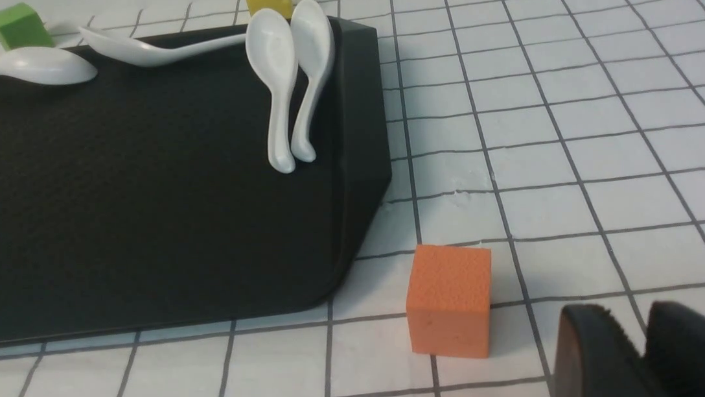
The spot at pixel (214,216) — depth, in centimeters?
33.0 centimeters.

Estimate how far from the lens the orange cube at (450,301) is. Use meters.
0.226 meters.

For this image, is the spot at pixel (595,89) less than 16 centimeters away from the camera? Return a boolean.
False

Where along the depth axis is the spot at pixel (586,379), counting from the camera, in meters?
0.081 meters.

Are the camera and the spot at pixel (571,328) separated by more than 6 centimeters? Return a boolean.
True

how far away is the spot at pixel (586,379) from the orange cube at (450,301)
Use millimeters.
146 millimeters.

